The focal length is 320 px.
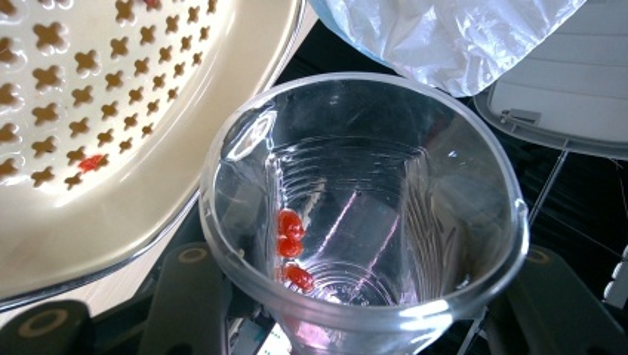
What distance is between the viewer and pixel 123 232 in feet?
0.419

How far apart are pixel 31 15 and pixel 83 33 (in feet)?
0.043

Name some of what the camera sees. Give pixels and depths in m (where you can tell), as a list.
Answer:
- clear plastic cup (363, 215)
- cream perforated strainer (95, 111): 0.107 m

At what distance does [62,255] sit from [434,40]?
0.240 meters

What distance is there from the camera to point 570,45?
1.053ft

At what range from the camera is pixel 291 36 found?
0.148 m

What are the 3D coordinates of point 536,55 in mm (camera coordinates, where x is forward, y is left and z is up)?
(327, -229, 125)

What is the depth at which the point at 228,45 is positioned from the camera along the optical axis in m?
0.146

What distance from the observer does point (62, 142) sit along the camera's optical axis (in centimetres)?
10.2

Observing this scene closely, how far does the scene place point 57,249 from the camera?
0.349 feet

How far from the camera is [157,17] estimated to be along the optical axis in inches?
4.19

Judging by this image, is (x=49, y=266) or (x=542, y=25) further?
(x=542, y=25)

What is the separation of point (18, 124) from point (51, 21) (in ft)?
0.098

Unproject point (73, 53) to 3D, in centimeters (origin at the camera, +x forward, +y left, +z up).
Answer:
(8.9, 6.7, 3.4)

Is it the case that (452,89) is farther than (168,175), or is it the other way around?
(452,89)

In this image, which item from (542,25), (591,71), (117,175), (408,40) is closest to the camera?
(117,175)

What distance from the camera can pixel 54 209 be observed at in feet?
0.363

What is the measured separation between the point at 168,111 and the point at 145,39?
38 mm
